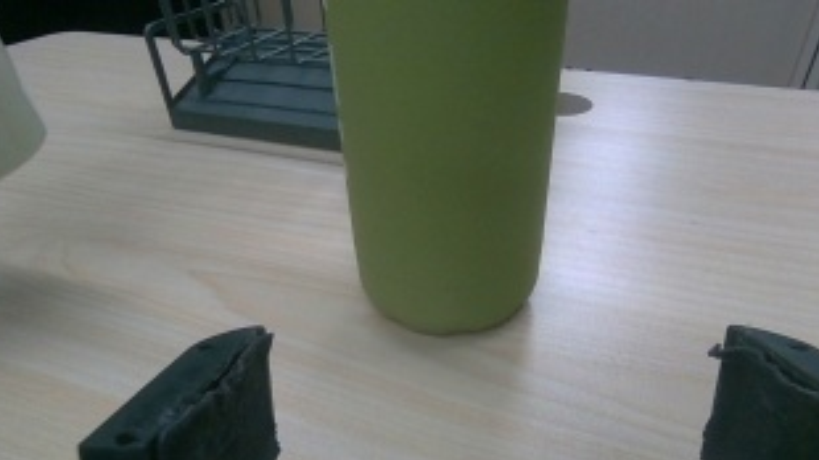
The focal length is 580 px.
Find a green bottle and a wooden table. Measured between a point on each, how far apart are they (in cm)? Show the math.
Green bottle: at (447, 159), depth ≈ 16.5 cm
Wooden table: at (696, 199), depth ≈ 29.0 cm
Difference in the image plane ≈ 12.9 cm
Depth difference = 29.0 - 16.5 = 12.5 cm
Straight-line distance = sqrt(difference in the image plane^2 + depth difference^2) = sqrt(12.9^2 + 12.5^2) = 18.0 cm
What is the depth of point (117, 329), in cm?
21.7
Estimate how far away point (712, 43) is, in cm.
137.9
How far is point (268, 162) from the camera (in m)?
0.333
